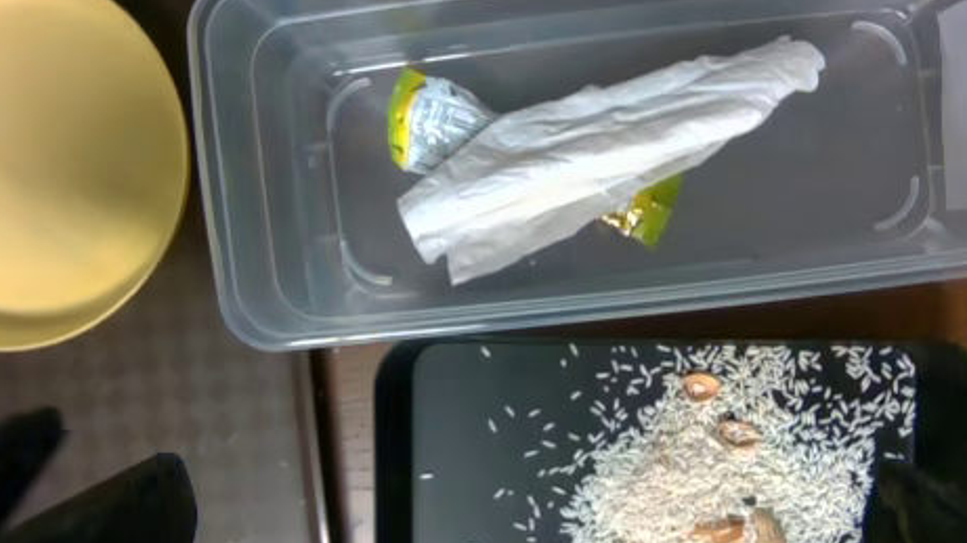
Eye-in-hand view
### Now find how far the white napkin near column 588, row 133 is from the green-and-orange wrapper near column 426, row 110. Answer in cm. Answer in JSON.
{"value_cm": 7.4}

### how long the white napkin in real life
Answer in cm. Answer in JSON.
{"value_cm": 19.8}

### Edge to edge, how wide is the white napkin, in cm? Answer in JSON.
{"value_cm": 5.1}

### Along the viewing direction, how far away is the white napkin, in cm? Answer in JSON.
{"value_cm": 29.6}

